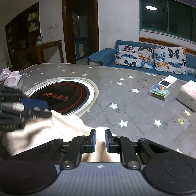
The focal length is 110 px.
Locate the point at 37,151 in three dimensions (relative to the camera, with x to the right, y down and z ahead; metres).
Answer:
(-0.043, 0.037, 0.064)

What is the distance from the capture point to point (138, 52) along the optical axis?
1.66 meters

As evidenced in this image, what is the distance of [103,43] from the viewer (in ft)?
6.74

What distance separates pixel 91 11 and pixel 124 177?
164.61 inches

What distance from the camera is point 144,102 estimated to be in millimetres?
313

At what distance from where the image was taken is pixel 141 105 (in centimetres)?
30.3

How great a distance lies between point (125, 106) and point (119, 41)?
1891mm

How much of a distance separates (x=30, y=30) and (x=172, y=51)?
144.92 inches

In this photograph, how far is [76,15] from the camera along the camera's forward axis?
10.173 feet

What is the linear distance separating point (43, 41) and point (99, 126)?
308.0 cm

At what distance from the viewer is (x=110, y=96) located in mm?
348

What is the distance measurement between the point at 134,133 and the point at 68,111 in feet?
0.60

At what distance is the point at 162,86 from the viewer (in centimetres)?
36.6

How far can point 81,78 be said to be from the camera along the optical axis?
478 mm

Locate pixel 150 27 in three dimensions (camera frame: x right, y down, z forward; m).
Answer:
(1.218, -1.687, 2.028)

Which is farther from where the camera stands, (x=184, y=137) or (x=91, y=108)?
(x=91, y=108)

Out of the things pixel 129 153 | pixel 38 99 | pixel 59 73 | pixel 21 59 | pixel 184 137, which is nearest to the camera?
pixel 129 153

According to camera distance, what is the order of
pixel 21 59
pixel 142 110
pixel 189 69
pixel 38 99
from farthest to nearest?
pixel 21 59 > pixel 189 69 > pixel 38 99 > pixel 142 110

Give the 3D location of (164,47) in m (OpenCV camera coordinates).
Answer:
(1.080, -0.846, 1.484)

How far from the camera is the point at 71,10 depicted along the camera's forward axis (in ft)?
6.68

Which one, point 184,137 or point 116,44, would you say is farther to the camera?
point 116,44

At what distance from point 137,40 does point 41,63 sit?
1.89 metres
